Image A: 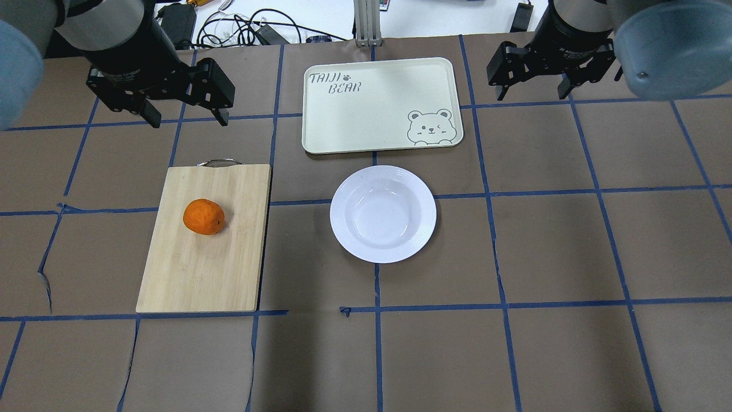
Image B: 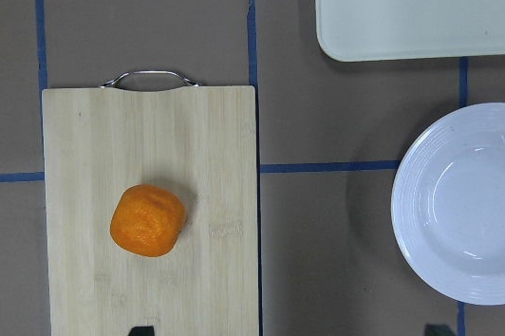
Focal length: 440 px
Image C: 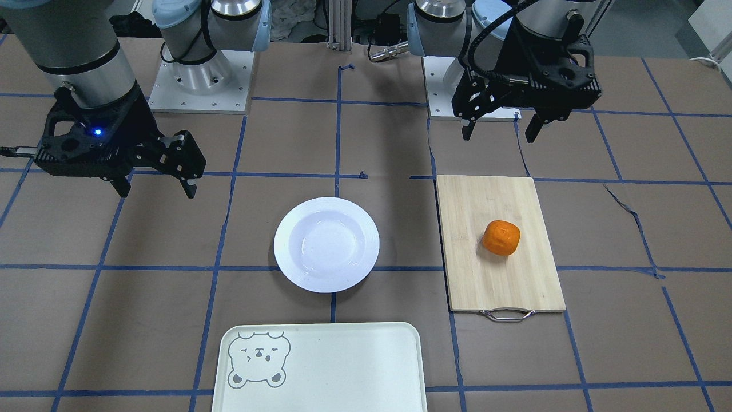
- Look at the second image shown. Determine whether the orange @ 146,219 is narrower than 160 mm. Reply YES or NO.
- YES
